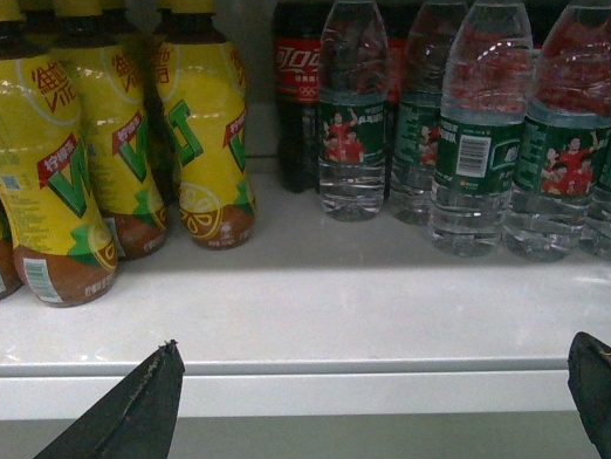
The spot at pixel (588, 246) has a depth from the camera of 15.5 inches.
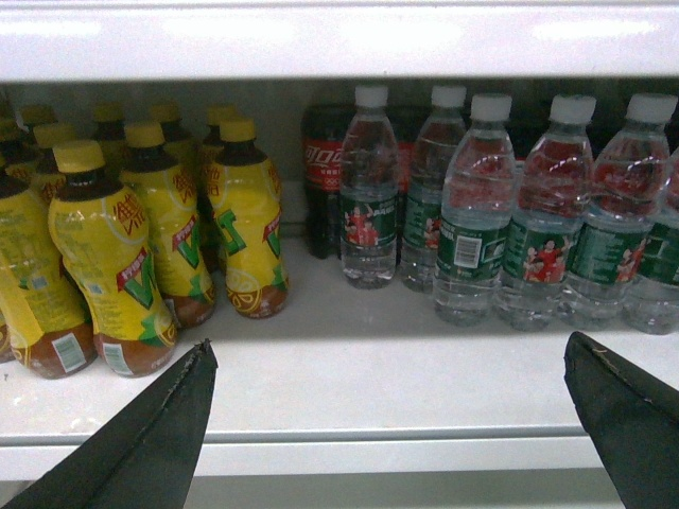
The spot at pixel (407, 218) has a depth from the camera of 18.5 inches.
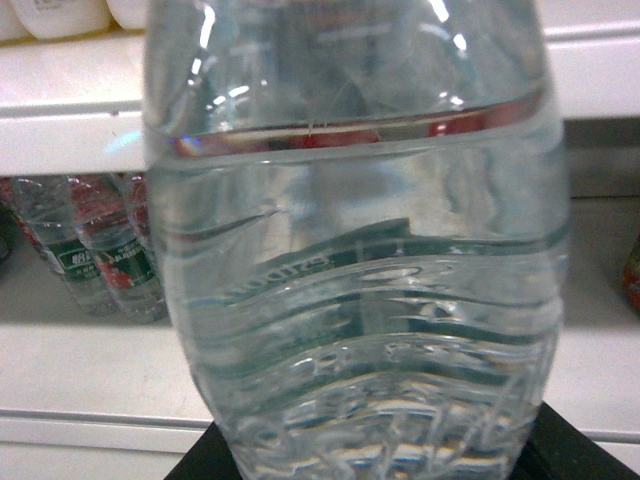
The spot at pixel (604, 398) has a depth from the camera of 13.5 inches.
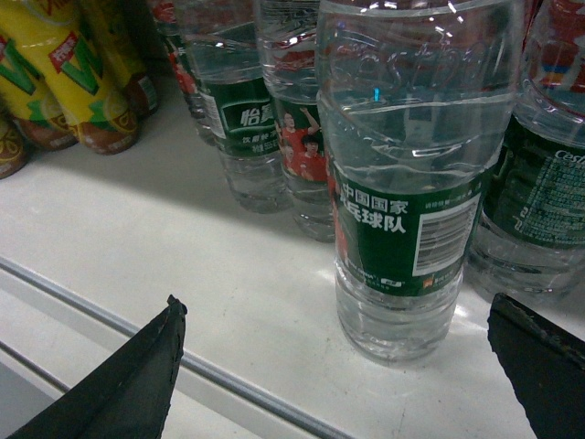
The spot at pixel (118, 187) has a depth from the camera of 13.9 inches.
